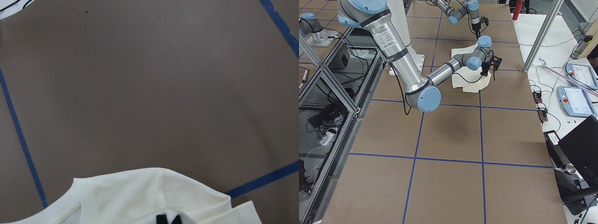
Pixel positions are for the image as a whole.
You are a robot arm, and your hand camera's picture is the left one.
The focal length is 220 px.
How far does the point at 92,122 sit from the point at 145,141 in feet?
0.280

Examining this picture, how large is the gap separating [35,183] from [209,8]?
1.176 ft

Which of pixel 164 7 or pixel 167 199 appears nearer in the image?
pixel 167 199

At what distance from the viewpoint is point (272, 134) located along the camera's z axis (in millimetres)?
252

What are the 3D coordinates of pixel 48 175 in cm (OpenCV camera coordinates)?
(-15.4, 9.8, 32.7)

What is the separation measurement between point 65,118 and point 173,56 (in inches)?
7.35

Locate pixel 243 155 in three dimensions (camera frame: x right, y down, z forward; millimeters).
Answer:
(111, 52, 258)

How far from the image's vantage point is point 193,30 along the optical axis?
0.951ft

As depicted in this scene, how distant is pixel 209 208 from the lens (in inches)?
10.06

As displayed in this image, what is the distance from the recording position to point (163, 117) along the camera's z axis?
0.950 feet

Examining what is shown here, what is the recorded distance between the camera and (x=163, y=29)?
0.301 meters

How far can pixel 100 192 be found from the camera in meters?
0.297

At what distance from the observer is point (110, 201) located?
0.959 feet

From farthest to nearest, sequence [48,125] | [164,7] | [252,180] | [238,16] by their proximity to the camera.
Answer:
[48,125] > [164,7] > [238,16] > [252,180]

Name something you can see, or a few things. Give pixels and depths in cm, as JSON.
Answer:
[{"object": "shirt", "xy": [140, 201], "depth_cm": 28.2}]

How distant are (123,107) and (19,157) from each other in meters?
0.194

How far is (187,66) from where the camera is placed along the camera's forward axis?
0.941ft

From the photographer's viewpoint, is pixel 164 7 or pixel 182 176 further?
pixel 164 7
